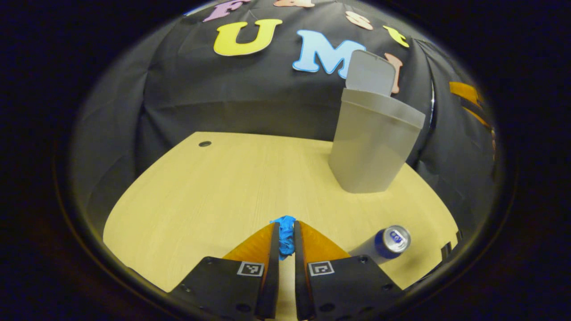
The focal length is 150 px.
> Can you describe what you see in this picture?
A light wooden table holds a grey bin with its lid up and a blue and silver can, with a small crumpled blue item at your gripper's fingertips and colourful letters on a black cloth behind.
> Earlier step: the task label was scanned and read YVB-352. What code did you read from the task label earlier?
YVB-352
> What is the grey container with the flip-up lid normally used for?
It is normally used for throwing away rubbish.
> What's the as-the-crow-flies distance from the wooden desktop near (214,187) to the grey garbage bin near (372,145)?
Approximately 40.0 centimetres
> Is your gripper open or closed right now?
Closed on something blue
